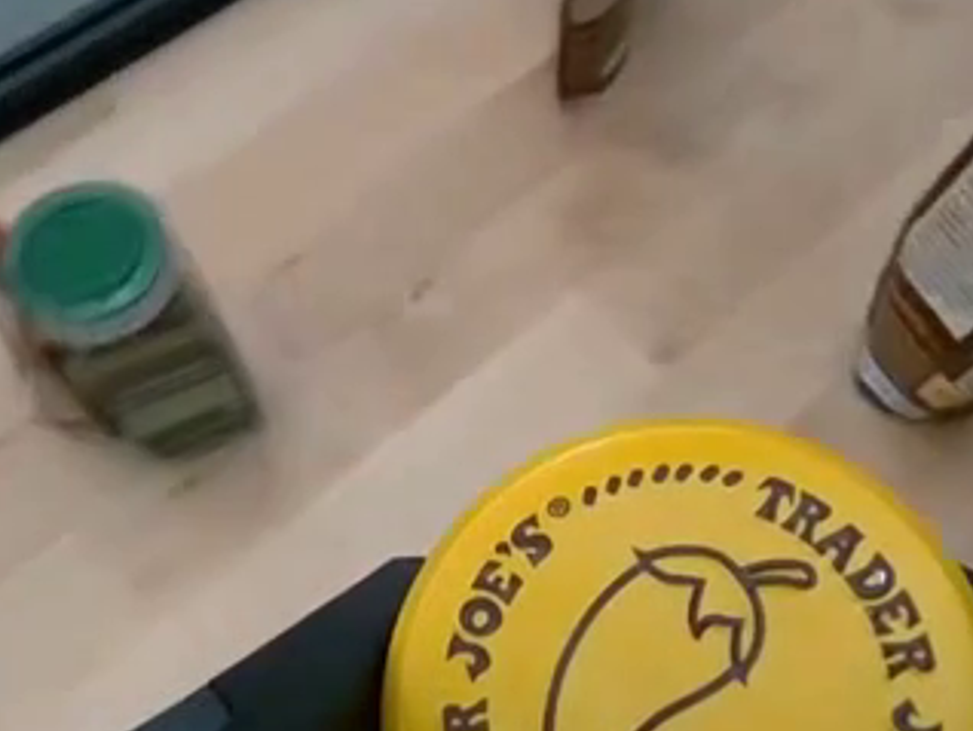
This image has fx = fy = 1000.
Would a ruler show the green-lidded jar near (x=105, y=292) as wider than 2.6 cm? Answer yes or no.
yes
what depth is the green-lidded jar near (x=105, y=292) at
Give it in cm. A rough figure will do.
26 cm
